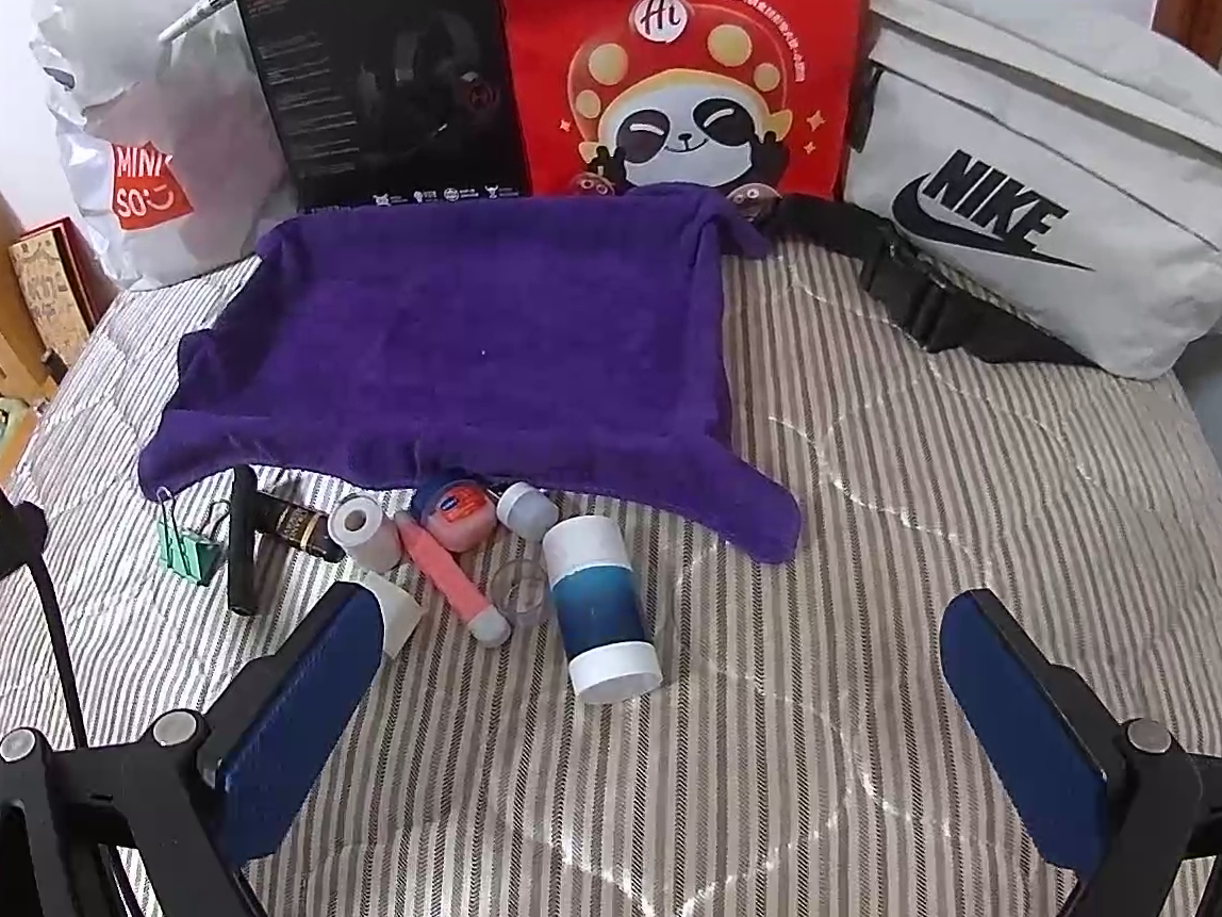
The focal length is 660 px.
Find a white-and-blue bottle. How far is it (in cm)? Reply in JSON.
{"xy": [603, 606], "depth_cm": 24.9}
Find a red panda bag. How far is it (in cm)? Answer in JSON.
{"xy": [682, 31], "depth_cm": 36.7}
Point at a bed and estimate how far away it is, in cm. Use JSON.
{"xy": [970, 489], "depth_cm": 31.2}
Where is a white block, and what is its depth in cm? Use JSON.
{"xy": [397, 617], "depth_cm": 26.0}
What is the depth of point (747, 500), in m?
0.29
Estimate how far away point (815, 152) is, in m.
0.43
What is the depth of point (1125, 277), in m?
0.31
